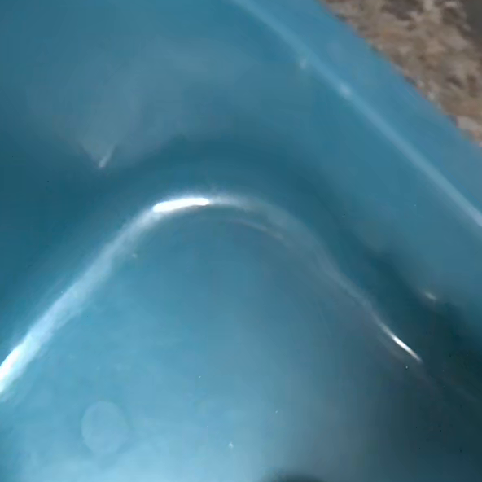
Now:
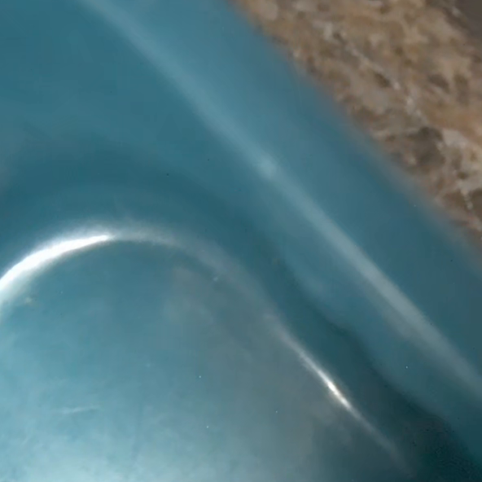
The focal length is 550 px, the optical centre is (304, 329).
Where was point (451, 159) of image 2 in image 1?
[465, 140]
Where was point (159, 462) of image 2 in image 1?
[236, 383]
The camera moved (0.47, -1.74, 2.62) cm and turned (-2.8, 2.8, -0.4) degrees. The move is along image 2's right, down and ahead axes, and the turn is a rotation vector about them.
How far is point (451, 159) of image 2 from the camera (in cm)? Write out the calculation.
Match in image 1: (465, 140)
Lens distortion: small, but non-square pixels can throw off triangulation
Estimated depth ≈ 9.7 cm
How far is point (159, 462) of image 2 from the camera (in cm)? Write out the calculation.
Match in image 1: (236, 383)
Lens distortion: small, but non-square pixels can throw off triangulation
Estimated depth ≈ 10.0 cm
